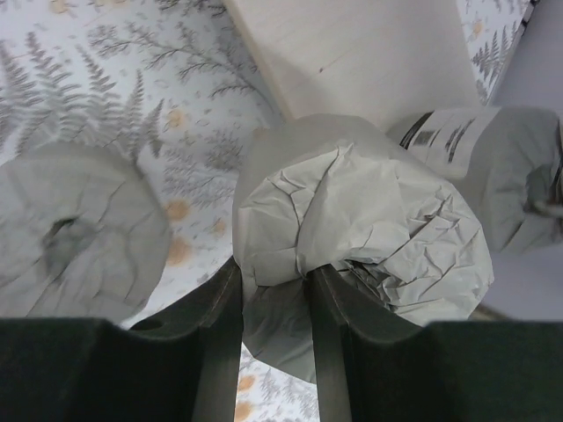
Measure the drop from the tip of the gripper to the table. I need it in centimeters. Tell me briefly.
The tips are 19 cm up.
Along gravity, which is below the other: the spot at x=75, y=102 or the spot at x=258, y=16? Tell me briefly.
It's the spot at x=75, y=102.
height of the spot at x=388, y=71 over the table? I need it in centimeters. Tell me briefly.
It's 7 cm up.
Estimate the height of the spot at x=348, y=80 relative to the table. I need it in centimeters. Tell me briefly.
It's 7 cm up.
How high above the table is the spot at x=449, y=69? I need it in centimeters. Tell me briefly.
It's 7 cm up.
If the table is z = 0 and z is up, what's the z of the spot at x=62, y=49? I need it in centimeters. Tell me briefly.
It's 0 cm up.
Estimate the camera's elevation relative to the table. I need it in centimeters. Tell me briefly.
The camera is at 32 cm.
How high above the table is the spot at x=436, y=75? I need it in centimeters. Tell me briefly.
Its height is 7 cm.
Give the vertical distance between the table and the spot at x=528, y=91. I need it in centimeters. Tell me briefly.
It's 2 cm up.
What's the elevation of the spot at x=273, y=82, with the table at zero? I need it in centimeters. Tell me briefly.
Its height is 6 cm.
